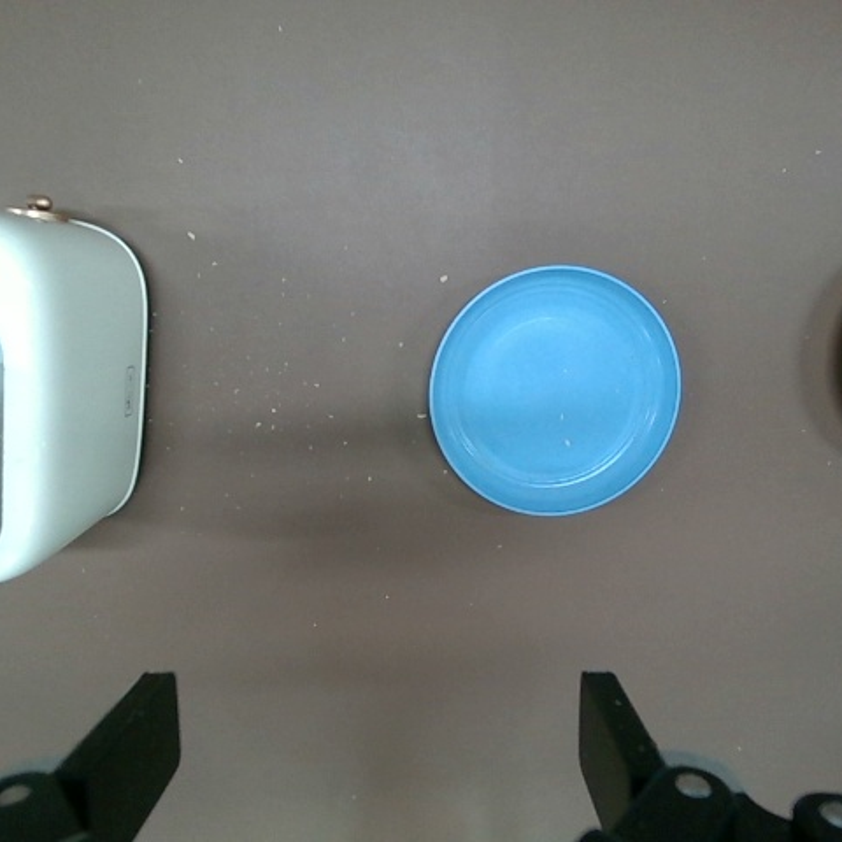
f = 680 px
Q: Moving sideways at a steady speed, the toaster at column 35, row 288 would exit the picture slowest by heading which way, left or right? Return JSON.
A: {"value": "right"}
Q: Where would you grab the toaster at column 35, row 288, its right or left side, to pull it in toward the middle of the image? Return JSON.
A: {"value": "right"}
